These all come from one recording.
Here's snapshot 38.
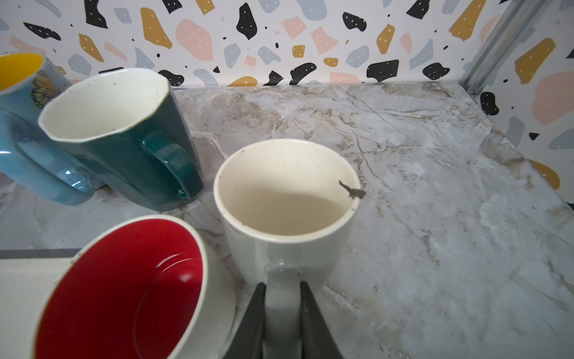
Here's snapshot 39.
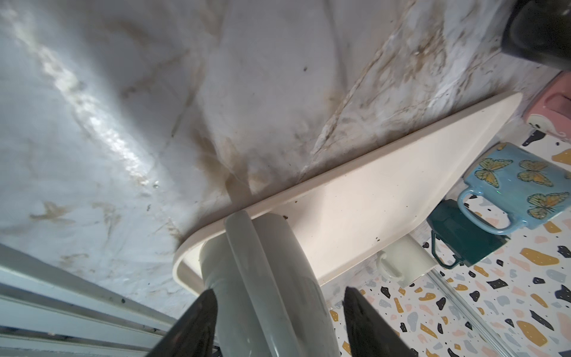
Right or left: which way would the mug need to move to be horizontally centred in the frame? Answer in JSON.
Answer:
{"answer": "left"}
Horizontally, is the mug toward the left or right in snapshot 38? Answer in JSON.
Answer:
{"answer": "left"}
